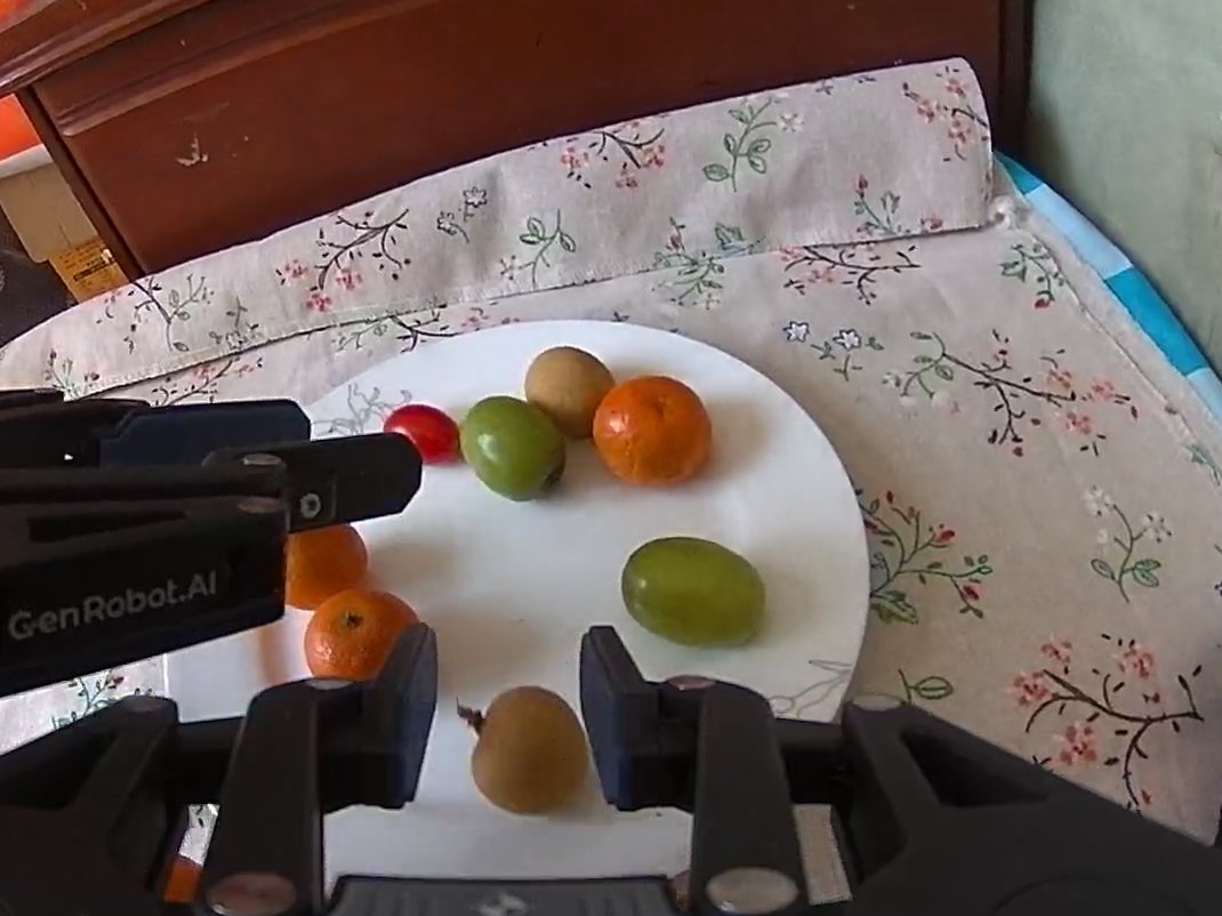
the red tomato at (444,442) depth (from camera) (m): 0.271
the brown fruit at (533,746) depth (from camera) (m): 0.173
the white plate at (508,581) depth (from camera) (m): 0.240
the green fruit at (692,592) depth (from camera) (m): 0.196
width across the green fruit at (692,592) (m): 0.036
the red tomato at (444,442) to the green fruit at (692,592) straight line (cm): 10.5
